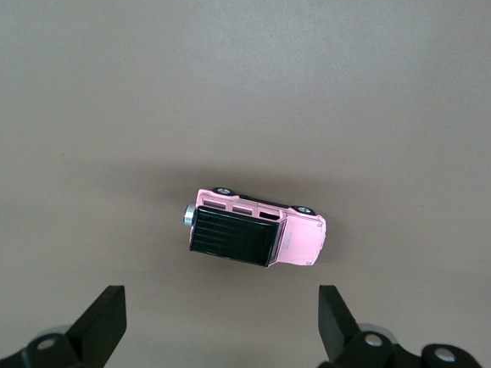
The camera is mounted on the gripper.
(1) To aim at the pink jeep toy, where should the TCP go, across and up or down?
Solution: Right 0.5 cm / up 0.3 cm
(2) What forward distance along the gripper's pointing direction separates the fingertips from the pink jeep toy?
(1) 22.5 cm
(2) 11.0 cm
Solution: (2)
